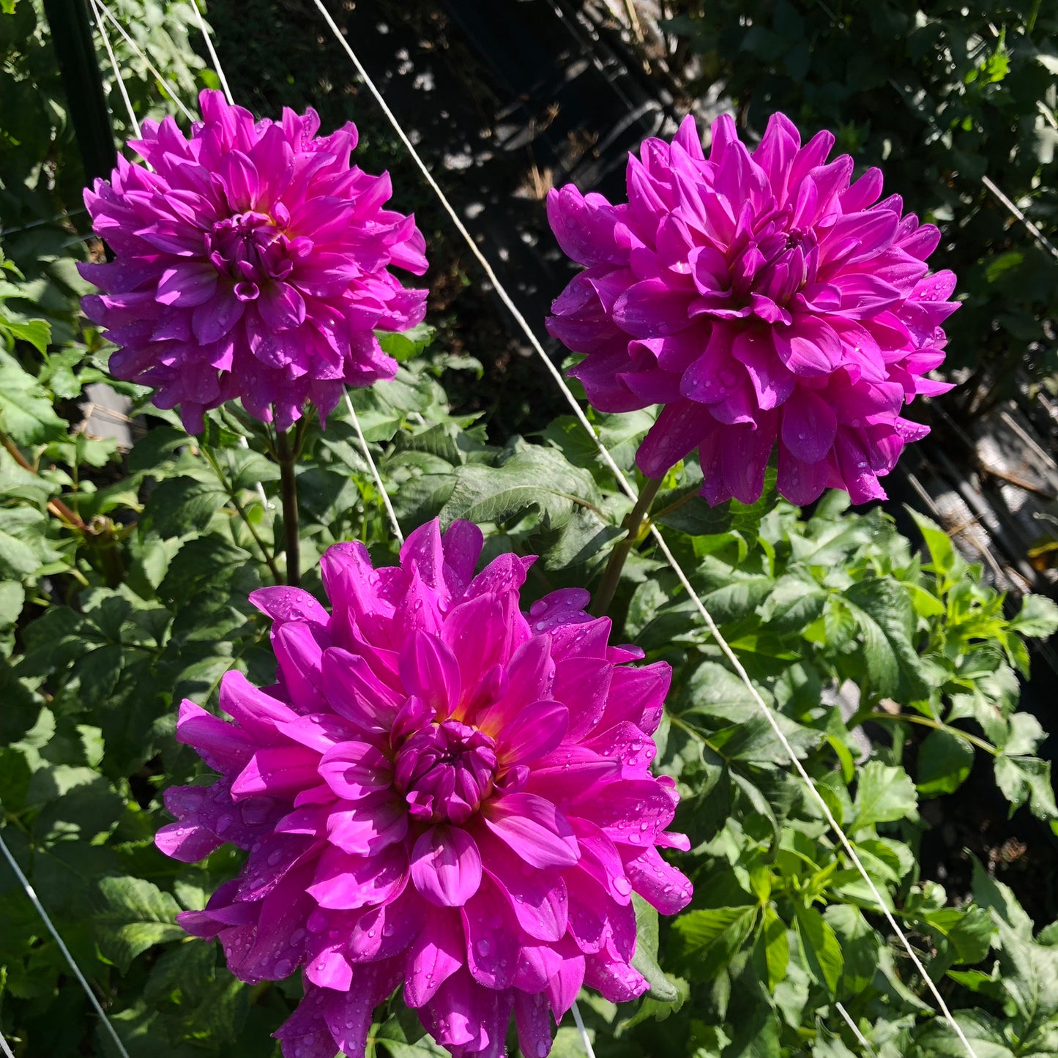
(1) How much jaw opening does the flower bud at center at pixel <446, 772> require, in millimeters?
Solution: 36mm
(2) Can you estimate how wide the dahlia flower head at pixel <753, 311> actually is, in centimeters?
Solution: 16.7cm
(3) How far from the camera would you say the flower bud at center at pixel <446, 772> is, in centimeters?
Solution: 47.9cm
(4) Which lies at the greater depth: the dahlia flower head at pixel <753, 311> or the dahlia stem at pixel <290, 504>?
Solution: the dahlia stem
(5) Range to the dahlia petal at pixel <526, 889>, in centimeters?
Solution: 47.7cm
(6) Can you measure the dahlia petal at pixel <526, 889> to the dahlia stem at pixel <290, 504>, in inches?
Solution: 10.9in
